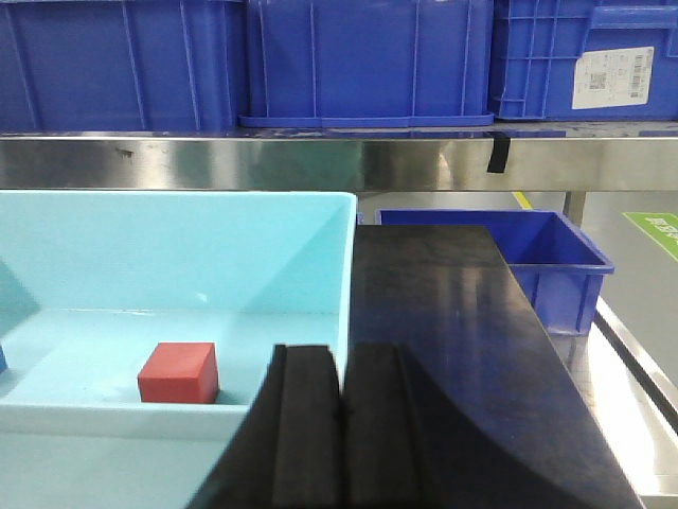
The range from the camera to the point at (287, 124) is 73.2 centimeters.
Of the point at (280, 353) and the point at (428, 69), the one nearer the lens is the point at (280, 353).
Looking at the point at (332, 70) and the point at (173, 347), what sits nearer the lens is the point at (173, 347).
